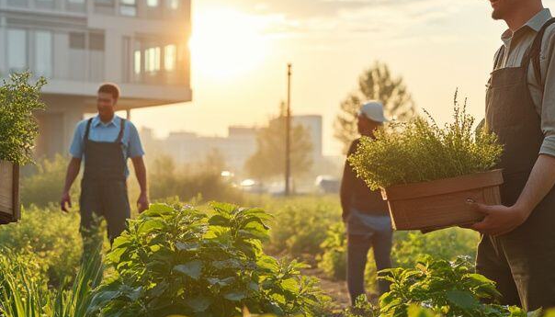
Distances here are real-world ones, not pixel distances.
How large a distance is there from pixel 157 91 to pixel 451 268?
42.8m

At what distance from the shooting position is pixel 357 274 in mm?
8565

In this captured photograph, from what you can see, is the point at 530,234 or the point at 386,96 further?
the point at 386,96

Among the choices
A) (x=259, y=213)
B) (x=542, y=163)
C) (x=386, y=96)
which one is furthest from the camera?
(x=386, y=96)

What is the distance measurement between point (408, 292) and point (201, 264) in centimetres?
95

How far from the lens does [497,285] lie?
382 centimetres

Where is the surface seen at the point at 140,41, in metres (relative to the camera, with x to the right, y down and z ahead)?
(-6.57, -5.57, 44.82)

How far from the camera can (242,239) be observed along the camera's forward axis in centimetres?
413

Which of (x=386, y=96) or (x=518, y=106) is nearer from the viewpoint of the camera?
(x=518, y=106)

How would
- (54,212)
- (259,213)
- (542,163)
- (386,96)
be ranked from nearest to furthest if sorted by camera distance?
1. (542,163)
2. (259,213)
3. (54,212)
4. (386,96)

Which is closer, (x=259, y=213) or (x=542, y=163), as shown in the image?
(x=542, y=163)

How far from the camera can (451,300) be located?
313 centimetres

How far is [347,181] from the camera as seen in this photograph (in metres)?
8.55

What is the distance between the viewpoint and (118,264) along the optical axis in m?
4.15

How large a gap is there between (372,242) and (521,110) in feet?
16.4

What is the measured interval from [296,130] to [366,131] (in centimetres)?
6649

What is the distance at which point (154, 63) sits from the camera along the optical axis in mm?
45201

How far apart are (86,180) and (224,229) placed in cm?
576

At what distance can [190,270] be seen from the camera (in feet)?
12.5

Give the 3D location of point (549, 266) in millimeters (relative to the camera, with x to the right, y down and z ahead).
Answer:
(998, 395, 3473)

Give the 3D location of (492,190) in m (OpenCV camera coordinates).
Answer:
(0.79, 0.12, 3.48)

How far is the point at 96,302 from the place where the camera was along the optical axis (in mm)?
4366

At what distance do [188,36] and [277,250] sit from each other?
3130cm
